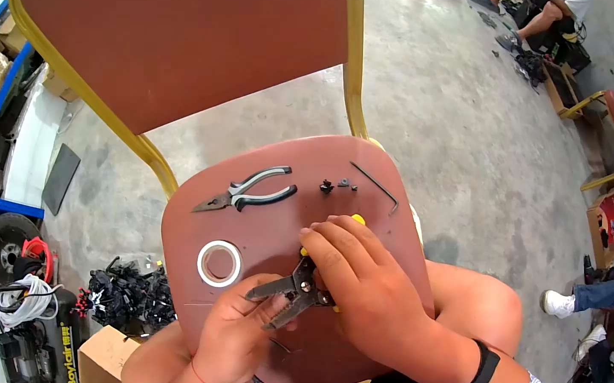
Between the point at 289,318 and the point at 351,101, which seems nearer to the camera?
the point at 289,318

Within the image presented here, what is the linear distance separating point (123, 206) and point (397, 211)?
1.00 m

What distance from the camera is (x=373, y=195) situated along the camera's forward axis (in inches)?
14.54

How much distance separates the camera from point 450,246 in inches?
30.65

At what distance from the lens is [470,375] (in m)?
0.18

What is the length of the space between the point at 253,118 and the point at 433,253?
2.523ft

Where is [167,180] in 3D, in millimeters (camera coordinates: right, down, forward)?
(-259, -25, 440)

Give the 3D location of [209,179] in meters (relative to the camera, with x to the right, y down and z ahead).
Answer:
(-0.148, -0.021, 0.380)

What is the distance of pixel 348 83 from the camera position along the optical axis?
40.4 centimetres

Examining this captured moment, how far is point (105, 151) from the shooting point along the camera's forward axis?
917 mm

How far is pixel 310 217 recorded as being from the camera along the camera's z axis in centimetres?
36.9

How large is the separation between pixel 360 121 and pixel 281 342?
0.38 metres

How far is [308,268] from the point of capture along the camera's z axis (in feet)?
0.72

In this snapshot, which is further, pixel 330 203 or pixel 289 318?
pixel 330 203

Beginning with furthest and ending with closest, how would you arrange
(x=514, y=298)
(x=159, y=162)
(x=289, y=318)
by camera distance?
(x=159, y=162) → (x=514, y=298) → (x=289, y=318)

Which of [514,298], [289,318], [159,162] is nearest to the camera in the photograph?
[289,318]

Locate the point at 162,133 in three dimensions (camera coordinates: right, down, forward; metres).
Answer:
(-0.585, -0.252, 0.937)

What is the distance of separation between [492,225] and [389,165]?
71.7 centimetres

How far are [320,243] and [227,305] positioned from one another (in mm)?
100

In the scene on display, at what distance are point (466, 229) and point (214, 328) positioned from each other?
88.4 cm

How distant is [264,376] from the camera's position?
300mm

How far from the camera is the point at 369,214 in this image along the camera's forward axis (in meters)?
0.36

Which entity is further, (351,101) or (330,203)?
(351,101)
